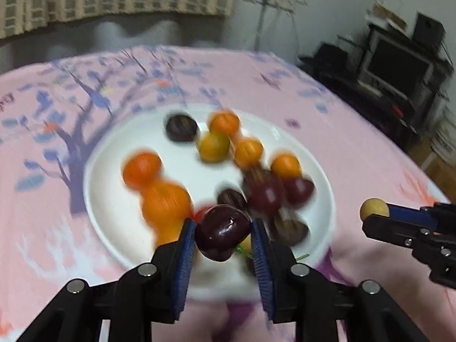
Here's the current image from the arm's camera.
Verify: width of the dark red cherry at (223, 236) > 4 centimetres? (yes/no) no
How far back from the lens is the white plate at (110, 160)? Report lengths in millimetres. 236 millimetres
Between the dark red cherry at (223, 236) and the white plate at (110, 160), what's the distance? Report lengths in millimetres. 181 millimetres
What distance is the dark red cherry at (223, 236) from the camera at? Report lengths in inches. 4.3 inches
